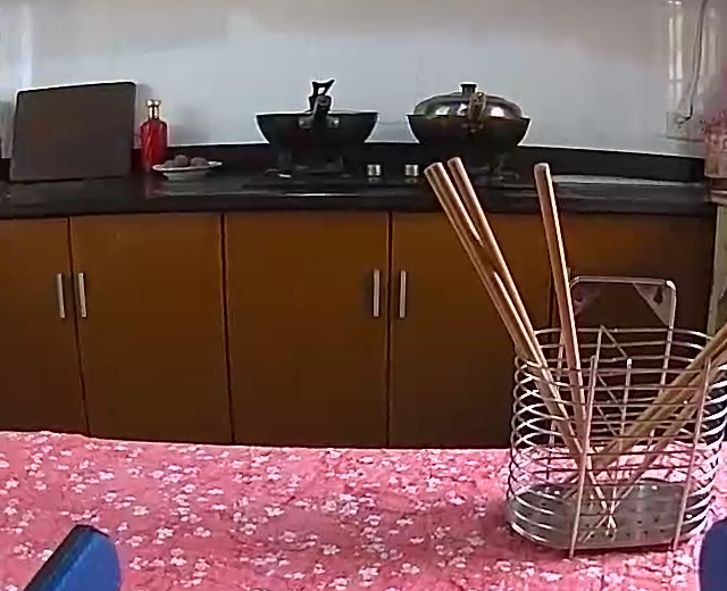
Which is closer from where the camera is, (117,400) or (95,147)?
(117,400)

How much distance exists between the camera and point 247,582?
1.291 ft

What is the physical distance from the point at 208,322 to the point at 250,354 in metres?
0.122

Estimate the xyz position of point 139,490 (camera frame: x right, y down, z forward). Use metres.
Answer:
(-0.171, 0.145, 0.497)

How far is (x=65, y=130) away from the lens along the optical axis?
1.979 meters

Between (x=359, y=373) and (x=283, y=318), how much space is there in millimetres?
217

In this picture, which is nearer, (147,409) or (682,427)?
(682,427)

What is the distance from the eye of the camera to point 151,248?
5.100 ft

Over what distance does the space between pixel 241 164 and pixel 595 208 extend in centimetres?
105.0

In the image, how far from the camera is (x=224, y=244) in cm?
155.3

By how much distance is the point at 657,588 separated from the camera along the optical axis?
1.225ft

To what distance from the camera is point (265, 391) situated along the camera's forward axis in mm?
1633

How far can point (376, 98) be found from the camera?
2.033 metres

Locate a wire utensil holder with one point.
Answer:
(621, 427)

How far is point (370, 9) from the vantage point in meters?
1.980

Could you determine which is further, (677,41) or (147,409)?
(677,41)

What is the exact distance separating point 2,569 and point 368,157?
5.105ft

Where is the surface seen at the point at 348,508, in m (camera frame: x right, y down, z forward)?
(-0.012, 0.151, 0.484)
